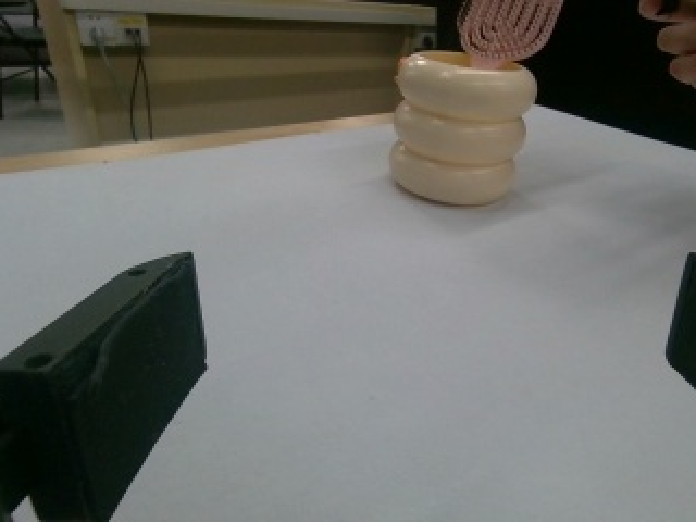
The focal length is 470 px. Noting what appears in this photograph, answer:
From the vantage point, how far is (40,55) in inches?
111.94

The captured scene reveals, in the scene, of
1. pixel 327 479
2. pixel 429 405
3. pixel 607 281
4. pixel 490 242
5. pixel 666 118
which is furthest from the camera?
pixel 666 118

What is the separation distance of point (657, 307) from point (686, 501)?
12.8 centimetres

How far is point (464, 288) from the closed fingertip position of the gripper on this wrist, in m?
0.155

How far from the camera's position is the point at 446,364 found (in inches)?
8.12

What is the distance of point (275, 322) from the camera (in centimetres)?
22.5

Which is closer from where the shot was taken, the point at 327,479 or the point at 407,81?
the point at 327,479

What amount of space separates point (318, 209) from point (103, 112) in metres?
1.344

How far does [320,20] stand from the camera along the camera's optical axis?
1.627 metres

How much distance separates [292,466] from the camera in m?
0.160

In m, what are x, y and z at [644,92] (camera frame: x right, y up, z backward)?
(0.504, 0.287, -0.759)

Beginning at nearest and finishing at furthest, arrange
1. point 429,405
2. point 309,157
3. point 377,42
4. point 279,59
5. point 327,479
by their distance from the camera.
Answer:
1. point 327,479
2. point 429,405
3. point 309,157
4. point 279,59
5. point 377,42

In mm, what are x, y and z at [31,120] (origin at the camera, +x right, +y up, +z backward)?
(-1691, 754, -2639)

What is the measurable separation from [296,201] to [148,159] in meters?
0.141

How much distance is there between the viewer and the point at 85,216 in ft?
0.998

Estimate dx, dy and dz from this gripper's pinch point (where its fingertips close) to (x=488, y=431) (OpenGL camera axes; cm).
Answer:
(3.4, -5.8, -6.4)

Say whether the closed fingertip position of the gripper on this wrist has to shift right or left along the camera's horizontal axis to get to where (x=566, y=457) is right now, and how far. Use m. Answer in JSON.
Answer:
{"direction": "right", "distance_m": 0.061}

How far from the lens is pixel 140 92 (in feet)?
4.741

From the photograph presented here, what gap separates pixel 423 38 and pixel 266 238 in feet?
6.229

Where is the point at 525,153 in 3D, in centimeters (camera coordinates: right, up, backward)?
(18.6, 11.3, -48.1)

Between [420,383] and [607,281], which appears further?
[607,281]

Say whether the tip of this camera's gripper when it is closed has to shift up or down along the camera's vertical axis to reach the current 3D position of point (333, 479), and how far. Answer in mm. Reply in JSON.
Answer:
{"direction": "down", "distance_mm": 66}

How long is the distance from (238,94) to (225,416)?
63.00 inches

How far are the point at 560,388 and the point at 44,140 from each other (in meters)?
2.769

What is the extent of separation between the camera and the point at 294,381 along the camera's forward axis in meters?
0.193

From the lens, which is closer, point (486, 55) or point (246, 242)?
point (246, 242)

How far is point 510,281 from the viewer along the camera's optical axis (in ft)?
0.877
